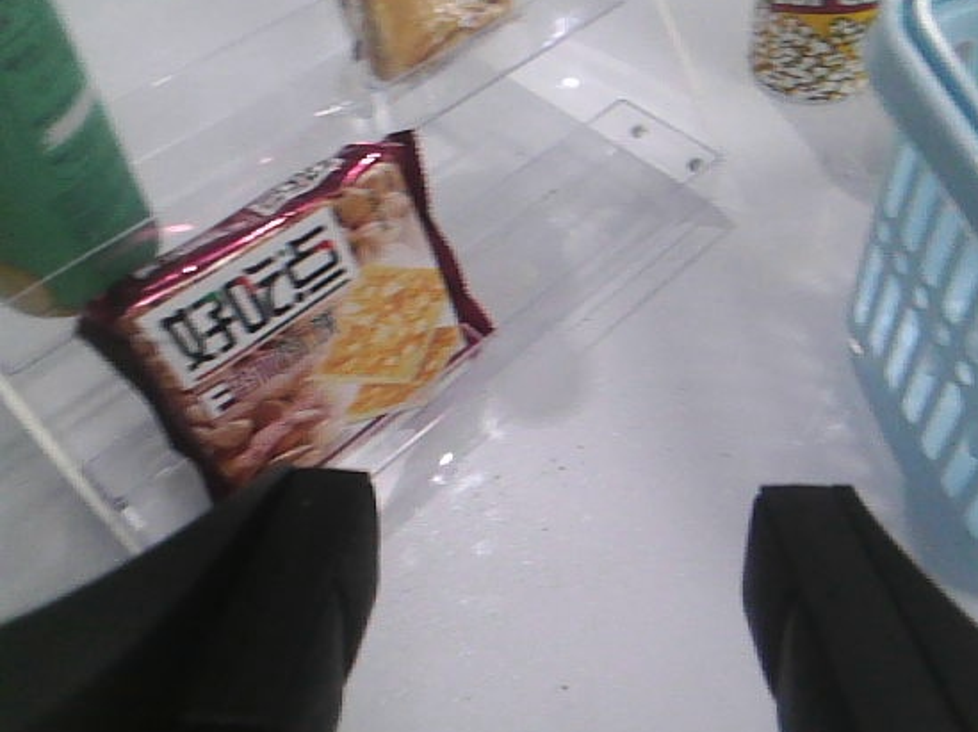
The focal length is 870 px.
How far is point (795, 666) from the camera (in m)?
0.091
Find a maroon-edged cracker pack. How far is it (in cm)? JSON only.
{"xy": [303, 314], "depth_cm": 35.1}
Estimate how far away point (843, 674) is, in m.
0.078
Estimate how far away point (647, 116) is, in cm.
56.9
